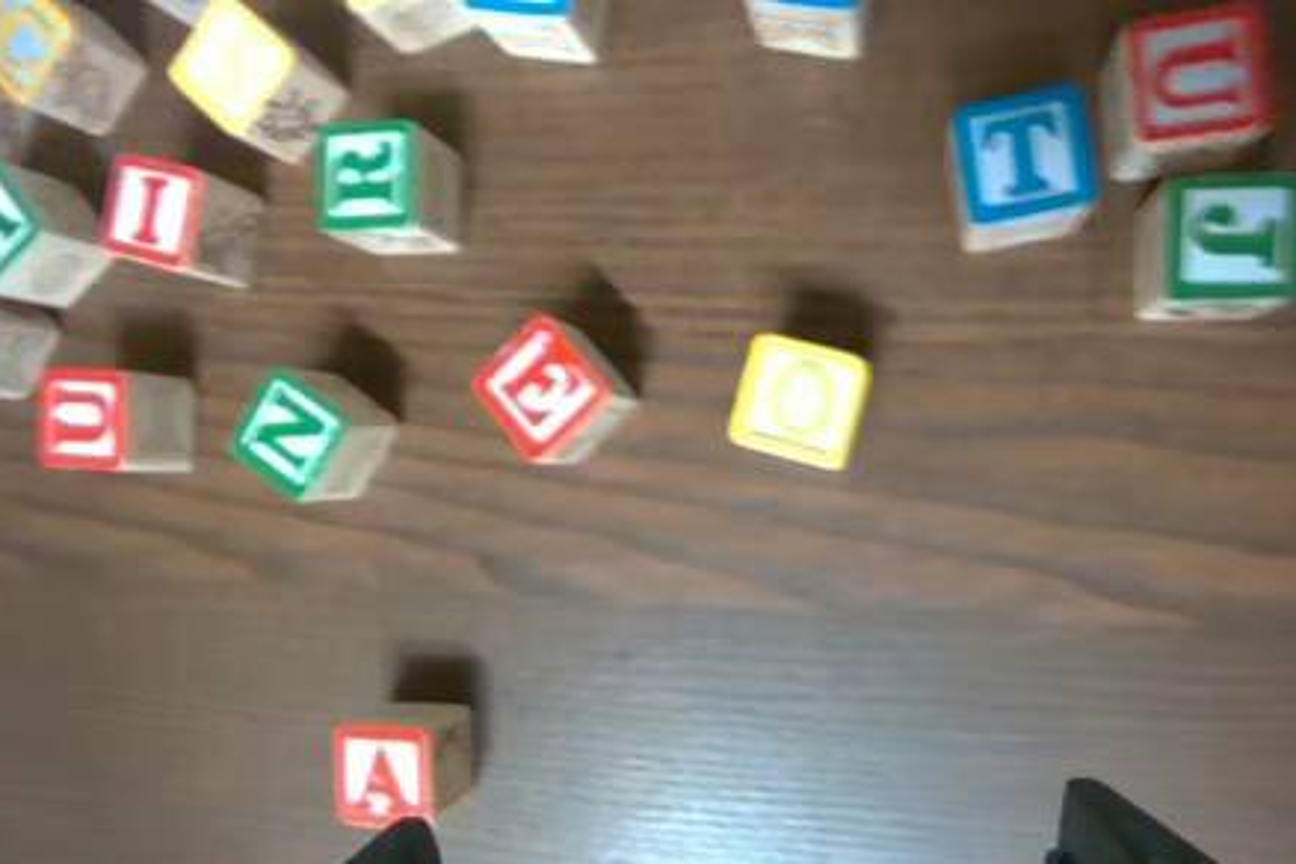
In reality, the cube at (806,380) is 1.3 inches wide.
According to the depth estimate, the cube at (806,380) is 9.8 inches from the camera.
